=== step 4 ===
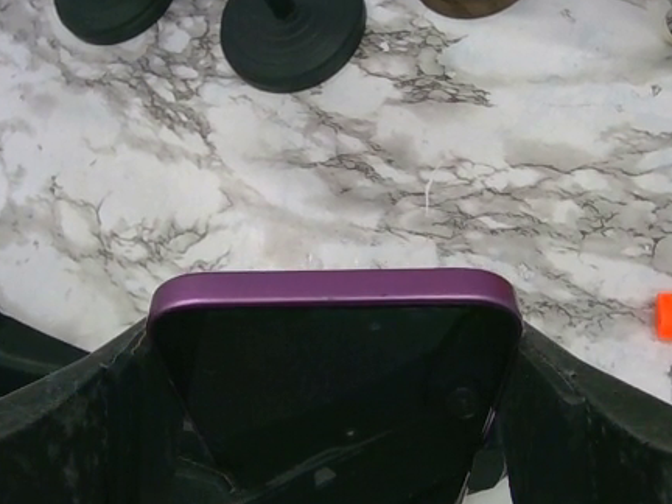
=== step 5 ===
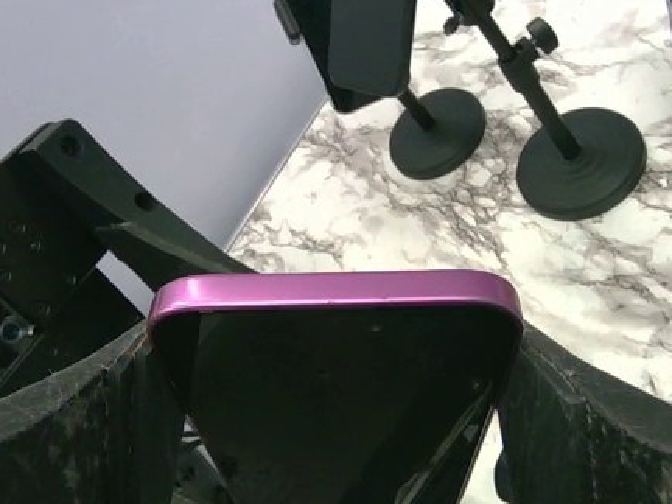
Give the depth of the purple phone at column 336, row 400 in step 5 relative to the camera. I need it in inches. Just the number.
5.1

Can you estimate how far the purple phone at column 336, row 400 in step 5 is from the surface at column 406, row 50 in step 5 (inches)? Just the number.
10.8

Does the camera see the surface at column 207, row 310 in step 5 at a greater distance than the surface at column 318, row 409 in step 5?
Nope

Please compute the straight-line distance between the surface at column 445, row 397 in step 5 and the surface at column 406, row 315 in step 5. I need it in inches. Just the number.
1.2

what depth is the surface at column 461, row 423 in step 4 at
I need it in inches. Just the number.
5.4

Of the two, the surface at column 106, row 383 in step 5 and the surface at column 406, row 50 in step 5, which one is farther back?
surface at column 406, row 50 in step 5

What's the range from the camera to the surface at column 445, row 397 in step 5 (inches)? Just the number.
5.1

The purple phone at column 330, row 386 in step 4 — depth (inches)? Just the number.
5.0

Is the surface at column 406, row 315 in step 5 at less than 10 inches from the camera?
Yep

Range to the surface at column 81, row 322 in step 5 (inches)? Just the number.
9.1

